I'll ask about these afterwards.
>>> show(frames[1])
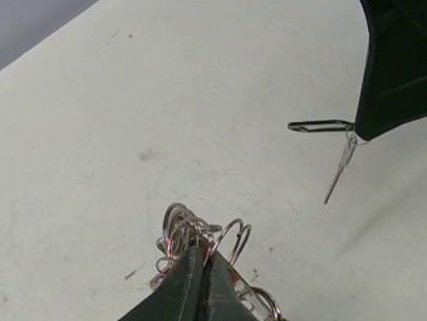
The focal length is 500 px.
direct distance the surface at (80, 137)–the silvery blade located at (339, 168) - 28cm
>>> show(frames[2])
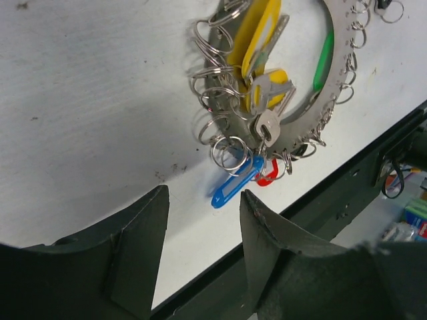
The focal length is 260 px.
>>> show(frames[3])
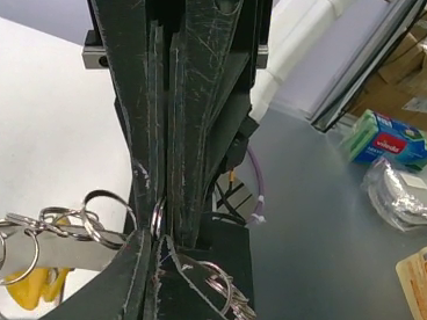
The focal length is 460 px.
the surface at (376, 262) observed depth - 66cm
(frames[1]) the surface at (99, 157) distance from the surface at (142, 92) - 9cm
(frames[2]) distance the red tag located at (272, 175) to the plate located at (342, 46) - 11cm
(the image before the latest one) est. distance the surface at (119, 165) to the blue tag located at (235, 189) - 8cm
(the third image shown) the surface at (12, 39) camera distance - 67cm
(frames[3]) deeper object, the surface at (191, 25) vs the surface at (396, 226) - The surface at (396, 226)
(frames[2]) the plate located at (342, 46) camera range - 20cm
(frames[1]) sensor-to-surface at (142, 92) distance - 57cm
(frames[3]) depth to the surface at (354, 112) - 97cm
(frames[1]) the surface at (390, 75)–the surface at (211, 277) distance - 19cm
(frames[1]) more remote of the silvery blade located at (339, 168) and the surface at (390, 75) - The silvery blade located at (339, 168)
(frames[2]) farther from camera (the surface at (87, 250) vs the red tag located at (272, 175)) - The red tag located at (272, 175)
